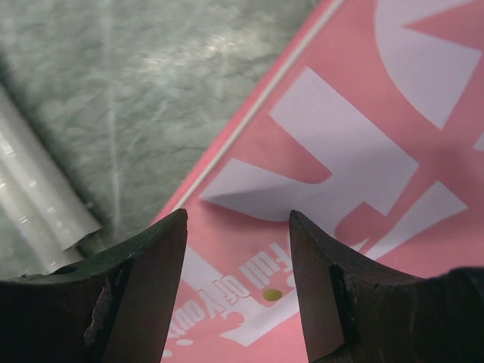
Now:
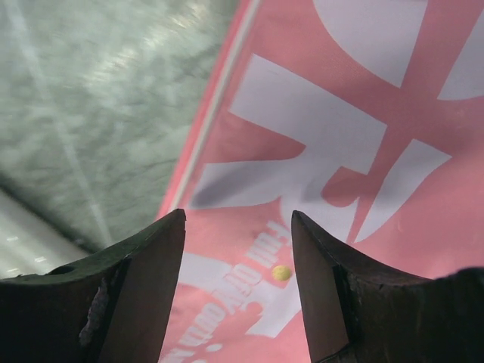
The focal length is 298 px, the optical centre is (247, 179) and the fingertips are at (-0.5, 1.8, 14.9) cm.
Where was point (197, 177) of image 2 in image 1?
[218, 170]
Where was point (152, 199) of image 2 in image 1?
[171, 180]
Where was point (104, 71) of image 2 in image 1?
[166, 53]
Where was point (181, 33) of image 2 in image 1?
[244, 37]
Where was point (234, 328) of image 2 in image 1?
[210, 330]
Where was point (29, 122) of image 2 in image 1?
[84, 81]
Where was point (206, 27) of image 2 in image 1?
[268, 37]
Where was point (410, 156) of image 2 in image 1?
[429, 198]
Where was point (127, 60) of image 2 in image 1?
[189, 49]
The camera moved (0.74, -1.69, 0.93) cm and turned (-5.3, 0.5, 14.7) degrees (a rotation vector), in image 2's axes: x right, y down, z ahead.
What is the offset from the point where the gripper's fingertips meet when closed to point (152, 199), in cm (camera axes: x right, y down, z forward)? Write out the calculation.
In image 1: (171, 180)
Lens distortion: small
Without the rotation = (171, 180) rotated by (5.3, -0.5, -14.7) degrees = (167, 172)
Disparity in y = 172 - 199 = -27 px
Pixels from centre = 172 - 179 = -7 px
Depth = (focal length * move down - pixels from centre * move ahead) / disparity = (298 * (-1.69) - (-7) * 0.93) / (-27) = (-503.62 - (-6.51)) / (-27) = -497.11 / (-27) = 18.4 cm
Right of the camera = (x - centre x) * depth / focal length = (152 - 247) * 18.4 / 298 = -5.9 cm
Down from the camera = (y - centre y) * depth / focal length = (199 - 179) * 18.4 / 298 = 1.2 cm
From the fingertips = (right, down, depth) - fingertips = (-5.9, 1.2, 18.4) - (-0.5, 1.8, 14.9) = (-5.4, -0.6, 3.5) cm
If I closed now, would that point be between the fingertips? no
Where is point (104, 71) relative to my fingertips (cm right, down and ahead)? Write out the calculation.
In image 1: (166, 53)
Lens distortion: small
Without the rotation = (166, 53) rotated by (5.3, -0.5, -14.7) degrees = (126, 46)
Disparity in y = 46 - 71 = -25 px
Pixels from centre = 46 - 179 = -133 px
Depth = (focal length * move down - pixels from centre * move ahead) / disparity = (298 * (-1.69) - (-133) * 0.93) / (-25) = (-503.62 - (-123.69)) / (-25) = -379.93 / (-25) = 15.2 cm
Right of the camera = (x - centre x) * depth / focal length = (104 - 247) * 15.2 / 298 = -7.3 cm
Down from the camera = (y - centre y) * depth / focal length = (71 - 179) * 15.2 / 298 = -5.5 cm
From the fingertips = (right, down, depth) - fingertips = (-7.3, -5.5, 15.2) - (-0.5, 1.8, 14.9) = (-6.8, -7.3, 0.3) cm
If I closed now, would that point be between the fingertips? no
